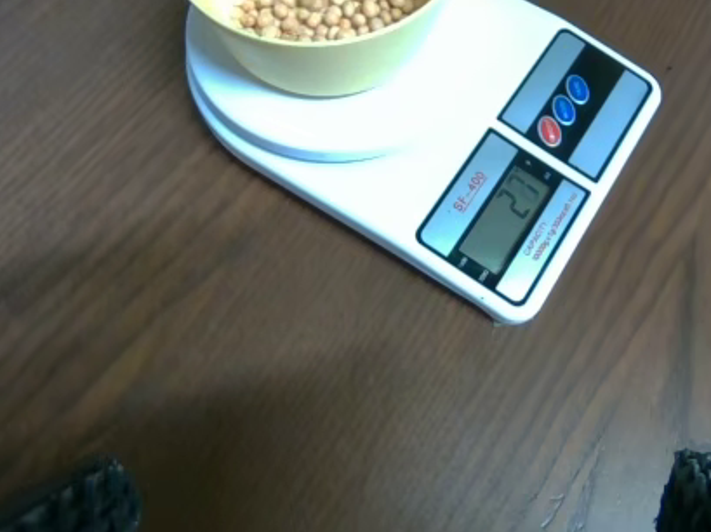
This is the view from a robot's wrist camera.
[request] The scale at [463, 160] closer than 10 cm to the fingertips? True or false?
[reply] False.
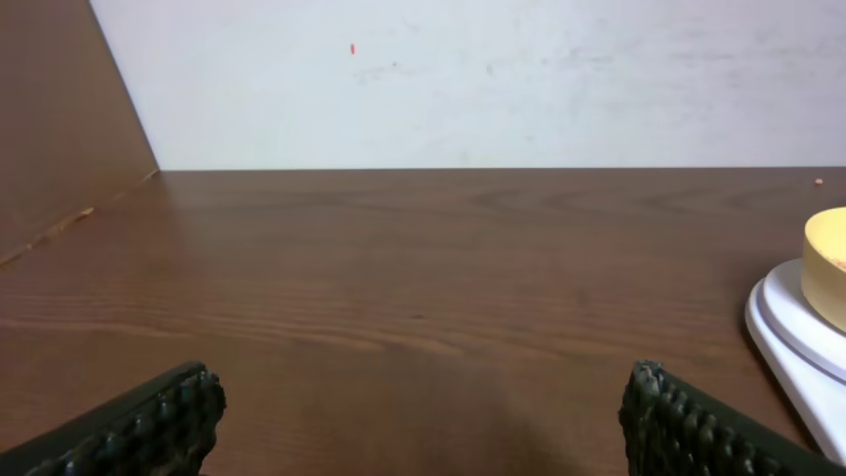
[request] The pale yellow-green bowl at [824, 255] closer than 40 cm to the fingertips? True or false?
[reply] True.
